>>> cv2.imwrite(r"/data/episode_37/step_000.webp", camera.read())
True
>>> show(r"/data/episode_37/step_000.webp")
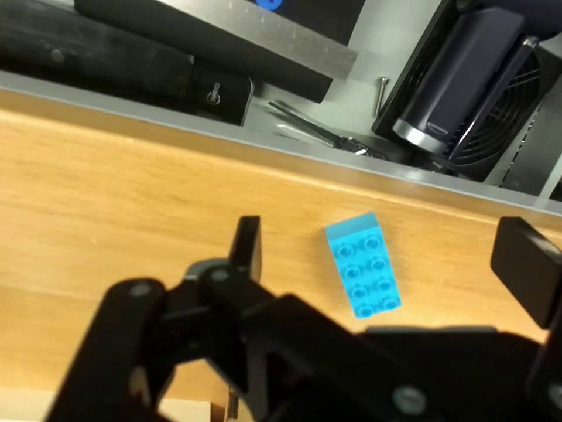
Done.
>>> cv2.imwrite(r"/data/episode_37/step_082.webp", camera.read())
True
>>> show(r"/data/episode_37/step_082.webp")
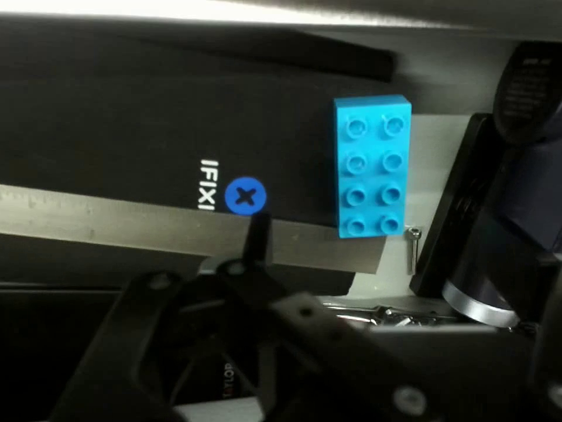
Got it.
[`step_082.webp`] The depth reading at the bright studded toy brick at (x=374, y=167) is 7.7 inches.
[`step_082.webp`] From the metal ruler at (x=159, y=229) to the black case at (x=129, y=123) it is 2.0 inches.
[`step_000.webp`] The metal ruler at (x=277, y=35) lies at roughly 13.2 inches from the camera.
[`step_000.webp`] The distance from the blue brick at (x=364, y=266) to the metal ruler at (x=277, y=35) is 7.6 inches.
